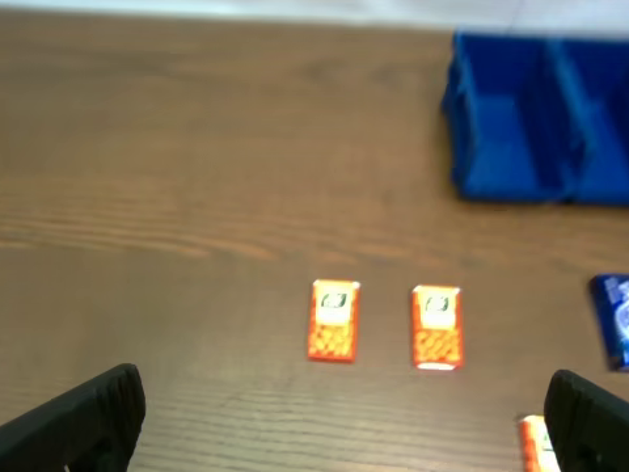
**Locate the tray and estimate the distance from the camera (m).**
<581, 177>, 0.36 metres

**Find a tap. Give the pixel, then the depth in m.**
I don't see the tap anywhere in the frame.

**Estimate the camera's range to the orange candies at <334, 321>. (in m) No need to be exact.**
It's about 0.34 metres away.

